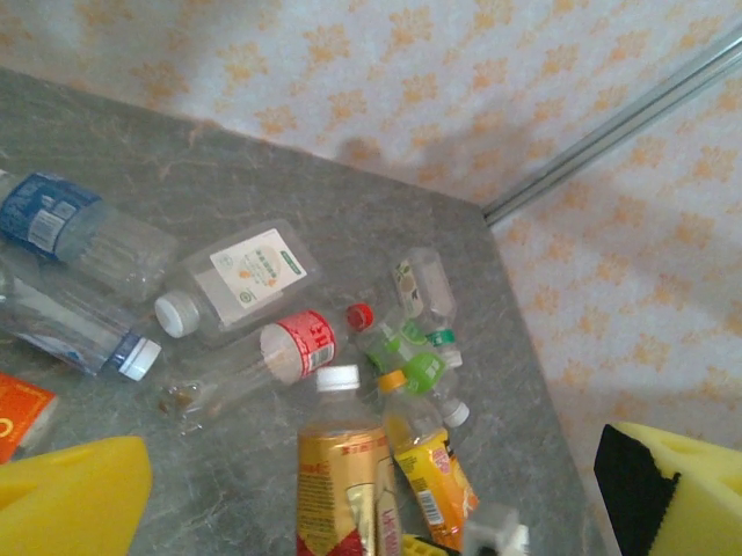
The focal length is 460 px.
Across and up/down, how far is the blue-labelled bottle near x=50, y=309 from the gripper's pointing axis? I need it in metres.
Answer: 0.231 to the left, 0.089 down
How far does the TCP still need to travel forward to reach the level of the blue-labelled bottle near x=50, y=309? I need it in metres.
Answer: 0.210
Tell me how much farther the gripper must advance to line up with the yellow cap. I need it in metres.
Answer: 0.333
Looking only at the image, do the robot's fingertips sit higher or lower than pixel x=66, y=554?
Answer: higher
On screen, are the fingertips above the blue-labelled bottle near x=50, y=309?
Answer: no
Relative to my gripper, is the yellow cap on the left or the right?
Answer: right
